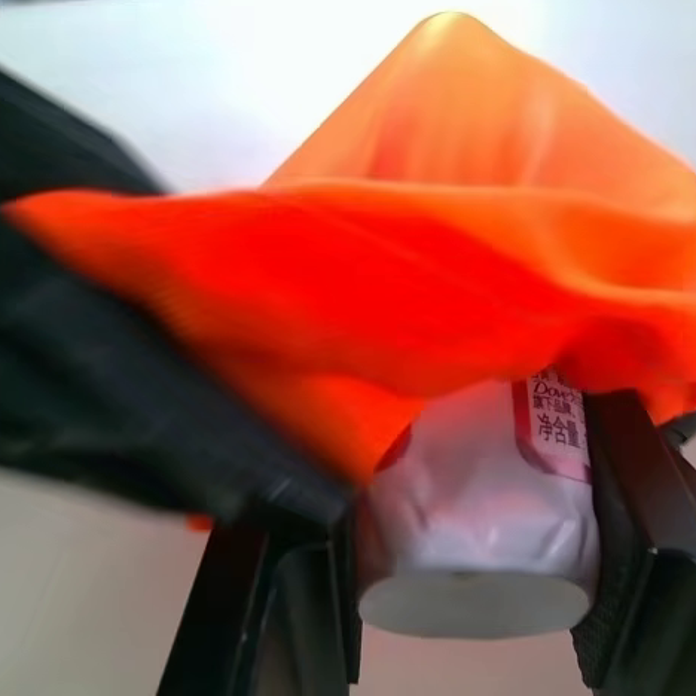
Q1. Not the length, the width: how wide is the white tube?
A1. 2.6cm.

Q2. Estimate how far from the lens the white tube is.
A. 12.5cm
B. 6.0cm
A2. B

